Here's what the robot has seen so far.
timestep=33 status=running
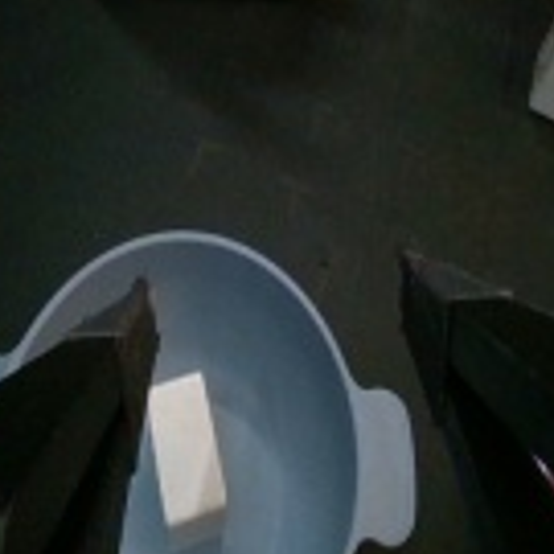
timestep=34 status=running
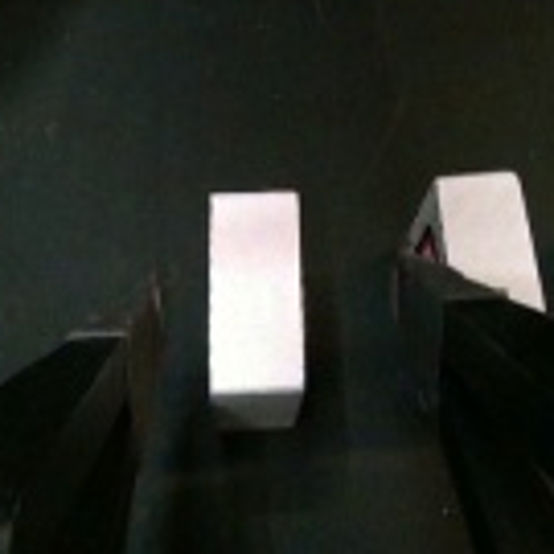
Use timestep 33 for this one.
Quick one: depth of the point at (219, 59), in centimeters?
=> It's 36.6 cm away.
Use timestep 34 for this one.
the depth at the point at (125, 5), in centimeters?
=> 19.1 cm from the camera.
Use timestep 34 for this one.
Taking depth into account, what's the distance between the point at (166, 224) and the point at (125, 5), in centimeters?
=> I get 5.6 cm.
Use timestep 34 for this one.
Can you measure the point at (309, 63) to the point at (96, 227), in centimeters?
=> ~7.1 cm
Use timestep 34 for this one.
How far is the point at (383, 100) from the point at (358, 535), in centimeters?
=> 9.1 cm
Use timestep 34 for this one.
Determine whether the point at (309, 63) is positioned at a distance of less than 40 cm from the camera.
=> yep
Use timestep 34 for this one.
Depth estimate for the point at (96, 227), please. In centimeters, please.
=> Maybe 17.3 cm.
